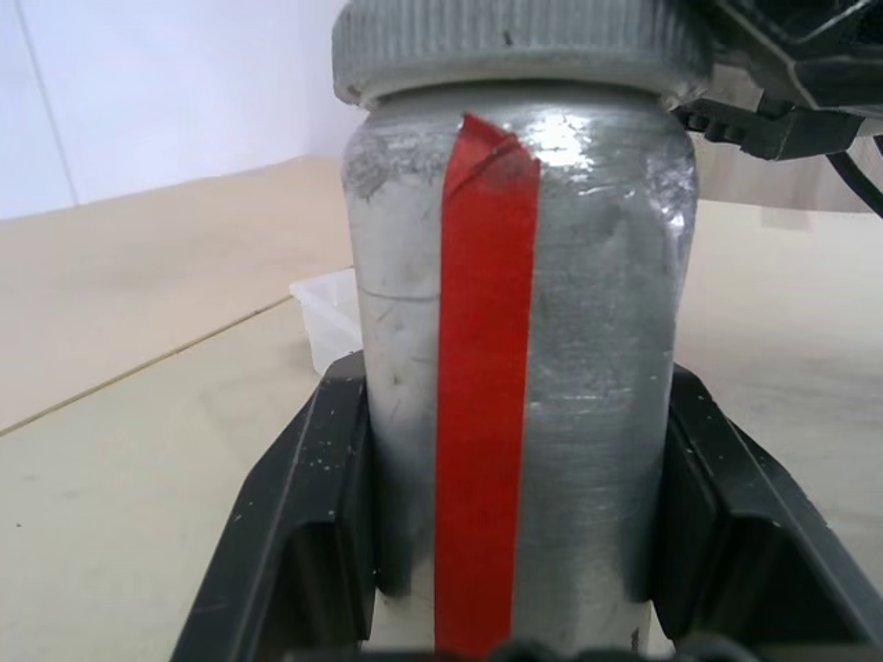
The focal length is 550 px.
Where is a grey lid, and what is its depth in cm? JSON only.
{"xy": [393, 44], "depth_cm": 5.8}
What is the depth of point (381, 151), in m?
0.061
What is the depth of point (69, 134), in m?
0.578
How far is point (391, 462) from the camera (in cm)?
6.9
